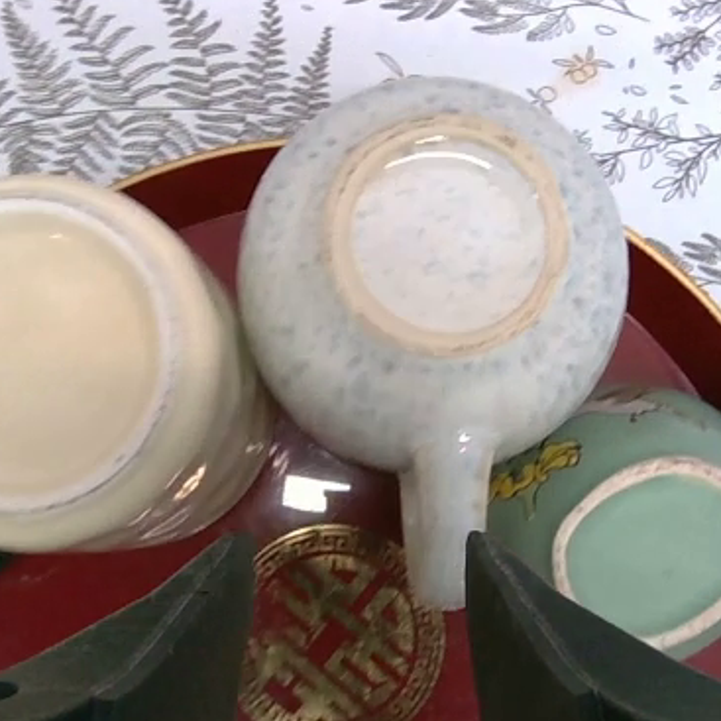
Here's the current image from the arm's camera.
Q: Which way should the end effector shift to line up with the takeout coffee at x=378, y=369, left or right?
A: can't see any takeout coffee
